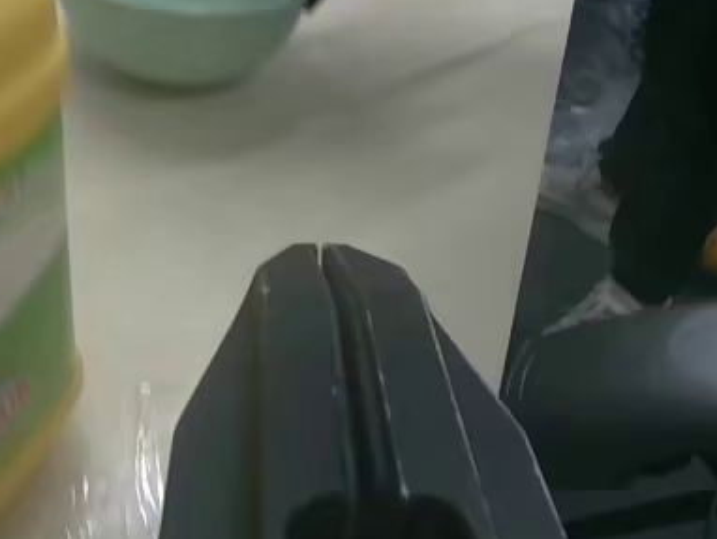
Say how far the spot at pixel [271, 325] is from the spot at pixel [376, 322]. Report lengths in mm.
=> about 10 millimeters
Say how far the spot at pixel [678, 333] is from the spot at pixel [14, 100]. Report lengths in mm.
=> about 393 millimeters
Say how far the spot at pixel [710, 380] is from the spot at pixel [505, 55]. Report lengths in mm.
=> about 216 millimeters
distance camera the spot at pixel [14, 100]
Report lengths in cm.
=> about 12.0 centimeters
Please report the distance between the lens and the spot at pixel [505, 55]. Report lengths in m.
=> about 0.458 meters
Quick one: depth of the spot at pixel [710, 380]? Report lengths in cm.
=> about 41.9 centimeters
